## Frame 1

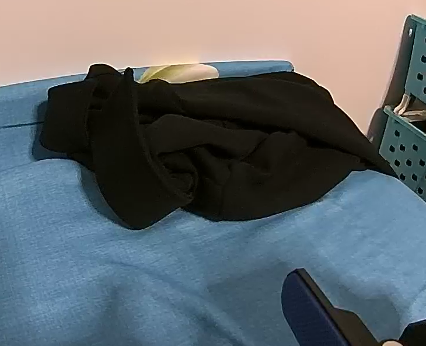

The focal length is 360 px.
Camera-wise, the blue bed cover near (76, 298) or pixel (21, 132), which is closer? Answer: blue bed cover near (76, 298)
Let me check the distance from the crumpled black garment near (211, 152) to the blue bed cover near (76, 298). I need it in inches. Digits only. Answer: 5.6
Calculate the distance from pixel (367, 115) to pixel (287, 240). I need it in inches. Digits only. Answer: 22.4
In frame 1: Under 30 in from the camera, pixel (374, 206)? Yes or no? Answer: Yes.
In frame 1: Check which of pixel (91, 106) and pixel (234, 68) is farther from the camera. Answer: pixel (234, 68)
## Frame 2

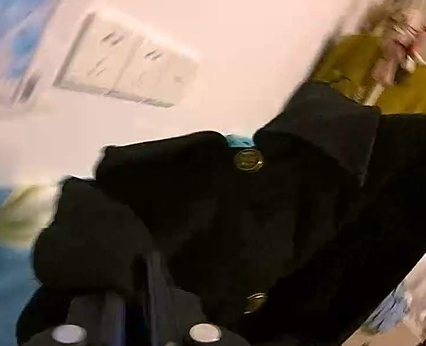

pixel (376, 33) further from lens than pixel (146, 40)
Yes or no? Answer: Yes.
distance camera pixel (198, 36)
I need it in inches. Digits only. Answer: 19.5
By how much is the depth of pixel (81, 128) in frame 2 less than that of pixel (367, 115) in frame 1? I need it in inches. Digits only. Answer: 12.4
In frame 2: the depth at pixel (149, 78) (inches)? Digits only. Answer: 18.4
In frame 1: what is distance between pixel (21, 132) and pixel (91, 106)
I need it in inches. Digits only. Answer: 4.2
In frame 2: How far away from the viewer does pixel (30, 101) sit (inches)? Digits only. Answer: 12.8
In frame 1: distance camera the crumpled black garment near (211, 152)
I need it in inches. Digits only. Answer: 10.8
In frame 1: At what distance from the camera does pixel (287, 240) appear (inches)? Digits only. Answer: 10.8
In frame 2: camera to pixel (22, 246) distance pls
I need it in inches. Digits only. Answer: 15.9
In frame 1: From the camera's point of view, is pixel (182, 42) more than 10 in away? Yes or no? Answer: Yes.
